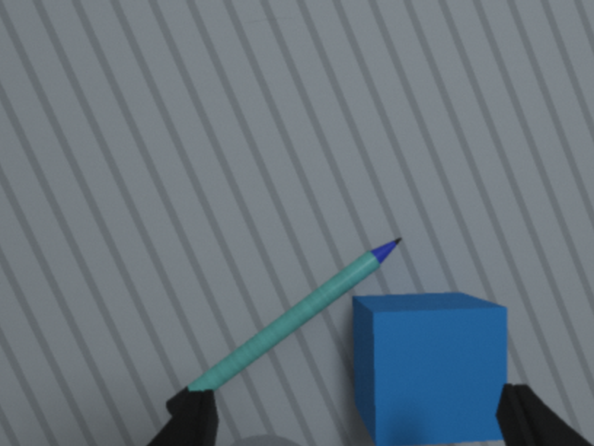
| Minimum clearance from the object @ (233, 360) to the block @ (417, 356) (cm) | 0.4 |
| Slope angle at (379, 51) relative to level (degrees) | 0 |
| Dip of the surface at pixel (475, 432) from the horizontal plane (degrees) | 0 |
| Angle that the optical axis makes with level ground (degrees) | 87 |
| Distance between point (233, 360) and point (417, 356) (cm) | 9.4 |
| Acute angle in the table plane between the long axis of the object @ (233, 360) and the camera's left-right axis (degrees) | 37 |
